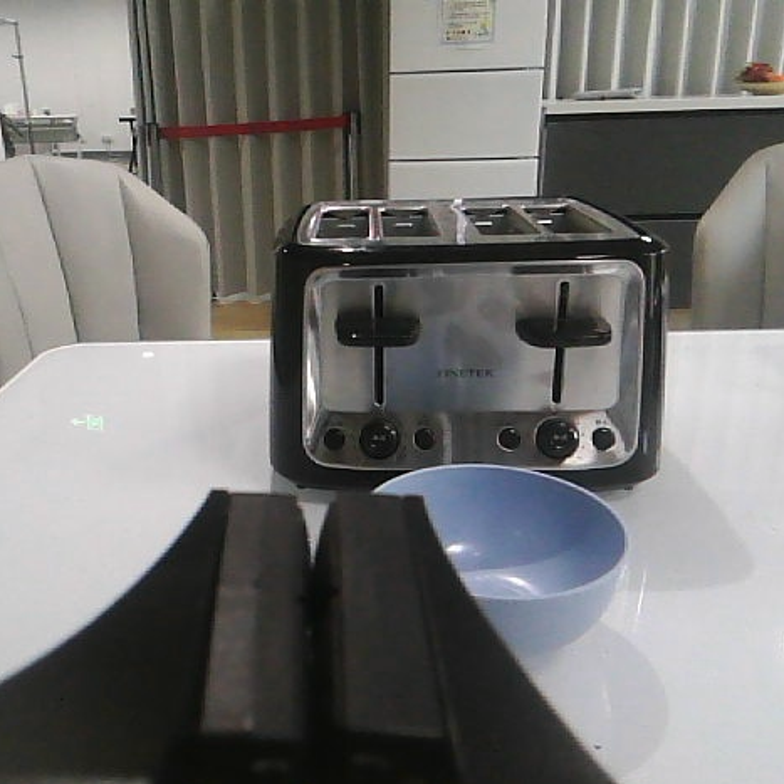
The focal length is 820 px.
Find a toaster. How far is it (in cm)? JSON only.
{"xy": [447, 331], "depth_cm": 52.6}
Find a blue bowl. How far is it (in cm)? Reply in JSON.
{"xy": [534, 544], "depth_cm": 46.7}
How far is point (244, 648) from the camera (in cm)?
8.1
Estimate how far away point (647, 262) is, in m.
0.51
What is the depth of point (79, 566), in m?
0.50
